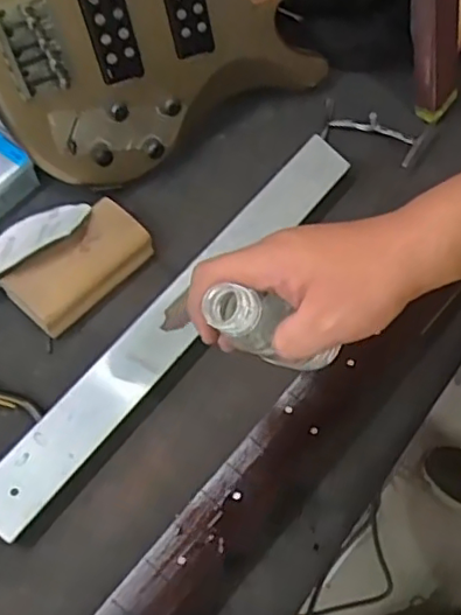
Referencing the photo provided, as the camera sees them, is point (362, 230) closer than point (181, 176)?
Yes

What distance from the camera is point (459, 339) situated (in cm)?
60.3

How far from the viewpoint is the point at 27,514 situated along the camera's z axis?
0.584m

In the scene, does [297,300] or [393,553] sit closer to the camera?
[297,300]

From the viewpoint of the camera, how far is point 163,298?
649 mm

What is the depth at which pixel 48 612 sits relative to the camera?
0.578 metres

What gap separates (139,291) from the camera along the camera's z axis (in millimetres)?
696

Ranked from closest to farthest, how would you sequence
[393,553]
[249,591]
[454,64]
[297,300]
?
[297,300] < [249,591] < [454,64] < [393,553]

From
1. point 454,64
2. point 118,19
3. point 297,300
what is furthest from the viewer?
point 454,64

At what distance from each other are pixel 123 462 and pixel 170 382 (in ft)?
0.268

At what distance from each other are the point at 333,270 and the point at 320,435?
241mm

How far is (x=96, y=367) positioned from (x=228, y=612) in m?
0.233

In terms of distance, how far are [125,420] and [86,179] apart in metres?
0.249

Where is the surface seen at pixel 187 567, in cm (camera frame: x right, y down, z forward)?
(-3.2, 20.2, 54.5)

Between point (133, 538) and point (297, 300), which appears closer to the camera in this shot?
point (297, 300)

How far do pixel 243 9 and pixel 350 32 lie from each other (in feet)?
0.552

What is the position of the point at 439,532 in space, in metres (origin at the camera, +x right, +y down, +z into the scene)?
(0.404, 0.435, 1.302)

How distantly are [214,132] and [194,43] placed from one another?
11.7cm

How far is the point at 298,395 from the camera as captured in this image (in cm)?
60.4

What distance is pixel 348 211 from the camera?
2.325ft

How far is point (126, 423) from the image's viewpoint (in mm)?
635

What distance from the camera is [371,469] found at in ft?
1.999

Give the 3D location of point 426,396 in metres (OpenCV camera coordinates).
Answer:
(0.179, 0.081, 0.613)
